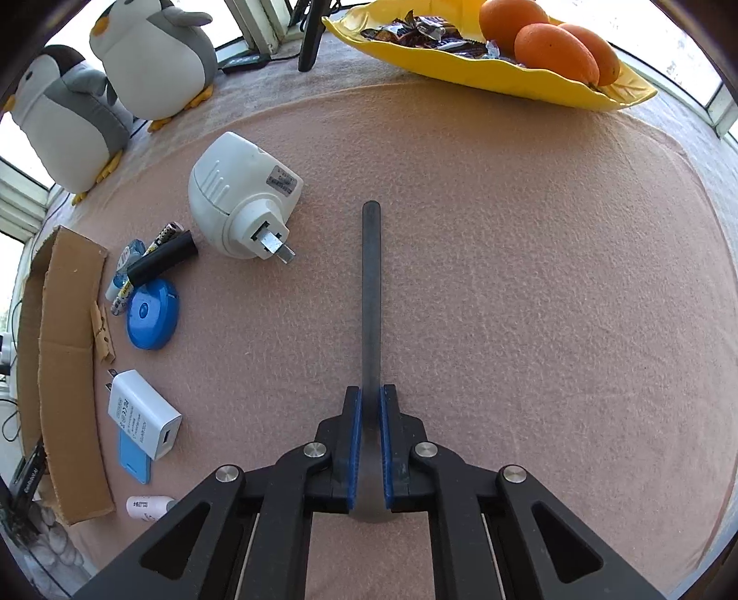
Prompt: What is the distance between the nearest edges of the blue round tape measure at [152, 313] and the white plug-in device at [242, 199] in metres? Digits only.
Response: 0.058

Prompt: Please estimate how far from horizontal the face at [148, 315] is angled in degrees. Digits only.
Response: 2

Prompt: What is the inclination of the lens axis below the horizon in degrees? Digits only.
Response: 73

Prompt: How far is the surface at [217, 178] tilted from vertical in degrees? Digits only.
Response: 77

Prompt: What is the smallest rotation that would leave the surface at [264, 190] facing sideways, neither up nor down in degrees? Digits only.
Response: 9

